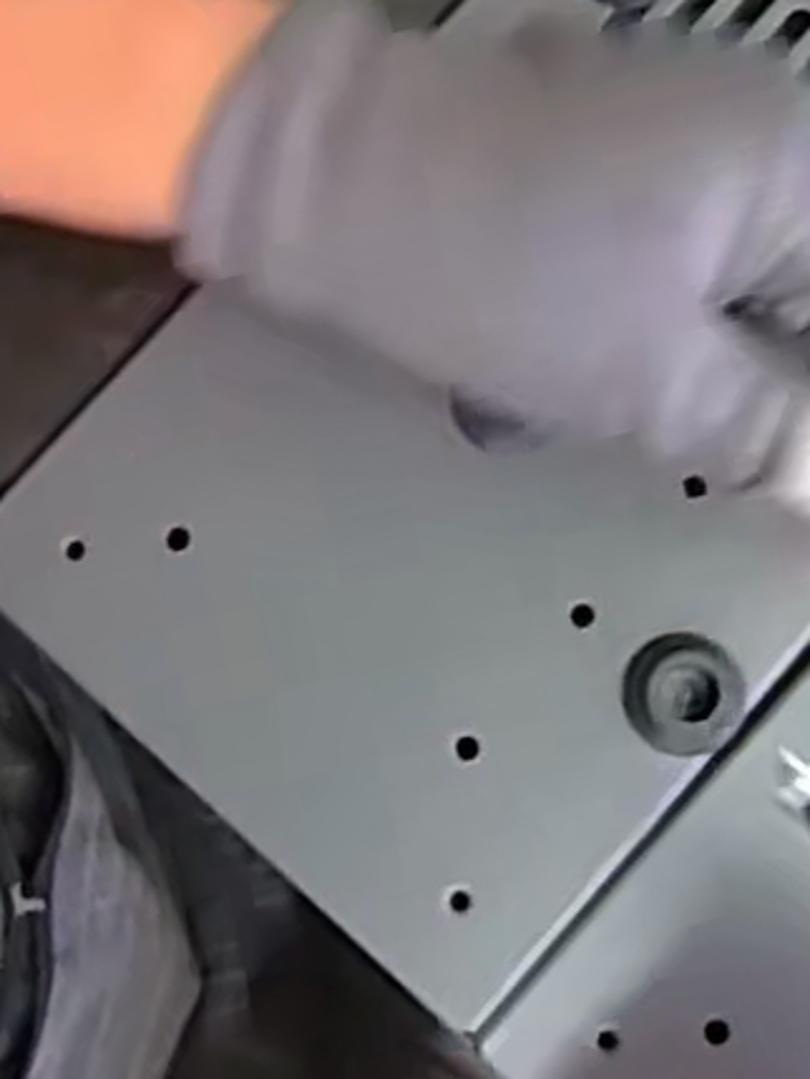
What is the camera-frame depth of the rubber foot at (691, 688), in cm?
34.5
